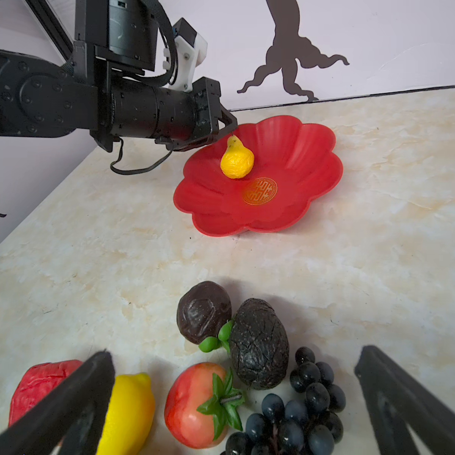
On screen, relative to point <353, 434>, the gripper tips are higher.
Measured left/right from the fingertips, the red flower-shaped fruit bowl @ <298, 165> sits 100 millimeters to the right.
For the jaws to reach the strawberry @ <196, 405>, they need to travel 33 millimeters to the left, 136 millimeters down and 62 millimeters forward.
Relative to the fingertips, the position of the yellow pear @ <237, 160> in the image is higher.
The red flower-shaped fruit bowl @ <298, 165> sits 421 millimeters from the camera.
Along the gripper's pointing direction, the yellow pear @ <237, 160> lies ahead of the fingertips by 351 millimeters.
